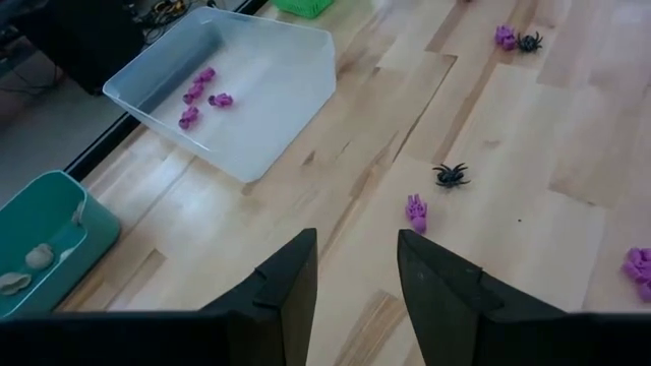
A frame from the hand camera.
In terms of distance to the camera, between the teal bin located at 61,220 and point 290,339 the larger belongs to the teal bin located at 61,220.
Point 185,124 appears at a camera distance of forty-two centimetres.
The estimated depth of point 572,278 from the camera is twenty-three centimetres.
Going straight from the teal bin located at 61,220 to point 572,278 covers fifty-one centimetres.
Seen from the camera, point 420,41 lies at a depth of forty-two centimetres.
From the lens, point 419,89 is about thirty-seven centimetres away.
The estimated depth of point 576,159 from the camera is twenty-eight centimetres.
